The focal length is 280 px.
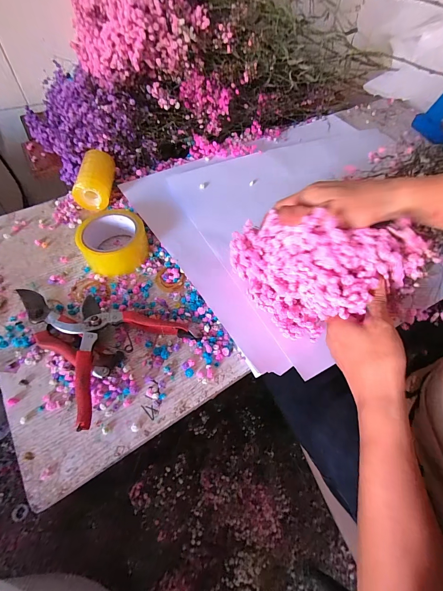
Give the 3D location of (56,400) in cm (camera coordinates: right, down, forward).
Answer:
(-20.2, 12.8, 34.2)

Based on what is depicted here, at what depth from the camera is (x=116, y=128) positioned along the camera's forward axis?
0.553 m

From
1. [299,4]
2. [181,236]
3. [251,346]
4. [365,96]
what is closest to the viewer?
[251,346]

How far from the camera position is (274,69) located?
2.260 ft

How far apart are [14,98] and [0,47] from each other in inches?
4.03

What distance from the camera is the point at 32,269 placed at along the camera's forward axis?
17.89 inches

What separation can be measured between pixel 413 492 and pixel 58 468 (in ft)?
1.130

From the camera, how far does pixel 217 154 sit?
24.15 inches

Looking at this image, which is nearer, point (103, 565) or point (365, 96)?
point (103, 565)

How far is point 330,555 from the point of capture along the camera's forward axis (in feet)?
2.443

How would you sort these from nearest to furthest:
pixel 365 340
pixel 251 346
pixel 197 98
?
pixel 365 340 → pixel 251 346 → pixel 197 98

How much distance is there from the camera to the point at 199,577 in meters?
0.656

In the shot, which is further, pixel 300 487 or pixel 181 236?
pixel 300 487

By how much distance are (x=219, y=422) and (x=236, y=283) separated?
0.556 m

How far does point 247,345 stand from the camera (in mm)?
376

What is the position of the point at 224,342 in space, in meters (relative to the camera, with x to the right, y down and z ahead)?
(0.005, 0.065, 0.390)

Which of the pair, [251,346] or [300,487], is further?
[300,487]

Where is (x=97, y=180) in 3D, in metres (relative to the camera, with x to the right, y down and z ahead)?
(-0.225, -0.209, 0.506)

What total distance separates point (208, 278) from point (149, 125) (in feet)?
1.311

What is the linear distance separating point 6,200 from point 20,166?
11.7cm

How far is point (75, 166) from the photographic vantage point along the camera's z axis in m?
0.572

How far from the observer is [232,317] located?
402 millimetres

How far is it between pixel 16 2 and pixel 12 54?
104 mm
